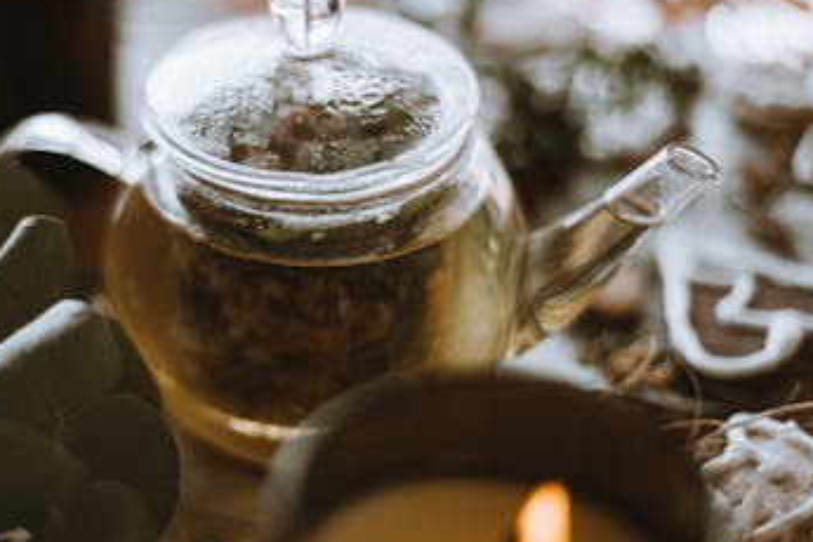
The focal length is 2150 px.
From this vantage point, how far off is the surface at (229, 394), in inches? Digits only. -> 20.5
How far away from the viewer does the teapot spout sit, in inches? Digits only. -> 20.8
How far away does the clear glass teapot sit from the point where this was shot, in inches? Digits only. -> 19.8
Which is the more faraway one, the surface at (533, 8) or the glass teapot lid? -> surface at (533, 8)
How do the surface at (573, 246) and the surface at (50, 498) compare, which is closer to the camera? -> surface at (50, 498)
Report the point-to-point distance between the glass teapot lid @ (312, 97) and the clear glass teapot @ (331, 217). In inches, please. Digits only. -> 1.1
